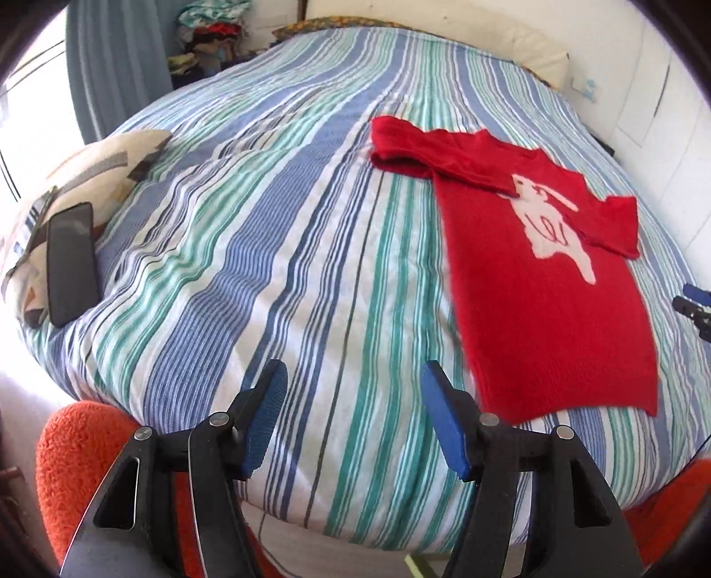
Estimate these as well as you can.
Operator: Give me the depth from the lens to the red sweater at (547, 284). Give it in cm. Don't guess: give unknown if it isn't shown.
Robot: 23.5 cm.
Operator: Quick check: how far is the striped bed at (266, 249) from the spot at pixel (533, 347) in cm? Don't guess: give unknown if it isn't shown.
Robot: 25.1 cm.
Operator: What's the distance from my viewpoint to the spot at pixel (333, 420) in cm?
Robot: 15.7 cm.
